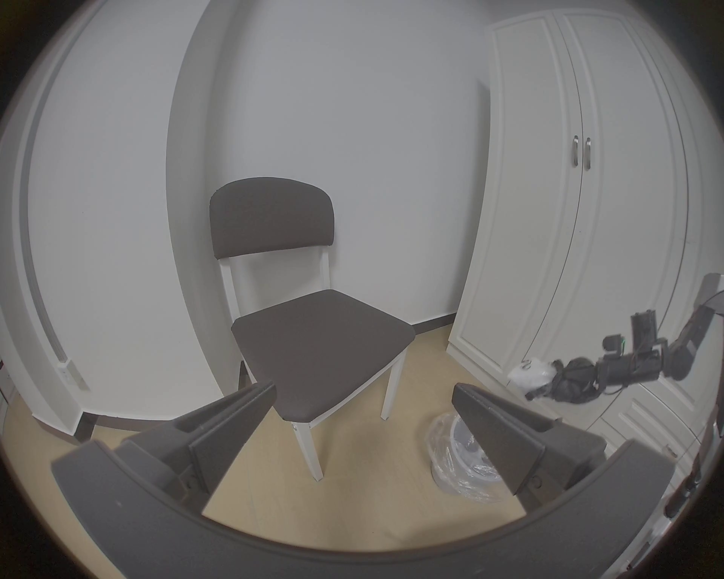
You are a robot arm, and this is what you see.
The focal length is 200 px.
Input: Distance of pixel x=267, y=124 from the lens? A rough figure will do. Reply in plain English.
Output: Pixel x=267, y=124 sits 19 in from the camera.
Input: Distance of pixel x=411, y=169 from the lens? A rough figure will do. Reply in plain English.
Output: Pixel x=411, y=169 sits 30 in from the camera.
Input: Distance of pixel x=410, y=448 from the lens? A rough figure will do. Reply in plain English.
Output: Pixel x=410, y=448 sits 22 in from the camera.
Input: Distance of pixel x=440, y=359 from the lens? A rough figure will do. Reply in plain English.
Output: Pixel x=440, y=359 sits 40 in from the camera.
Input: Distance of pixel x=325, y=205 from the lens? A rough figure will do. Reply in plain English.
Output: Pixel x=325, y=205 sits 24 in from the camera.
Input: Distance of pixel x=206, y=369 from the lens? A rough figure will do. Reply in plain English.
Output: Pixel x=206, y=369 sits 17 in from the camera.
Input: please estimate depth for pixel x=430, y=421
A rough figure will do. Reply in plain English.
Output: The distance from the camera to pixel x=430, y=421 is 26 in.
Input: how far is pixel x=440, y=359 from pixel x=430, y=421 in real life
A rough figure will do. Reply in plain English.
Output: The Euclidean distance from pixel x=430, y=421 to pixel x=440, y=359 measures 16 in.
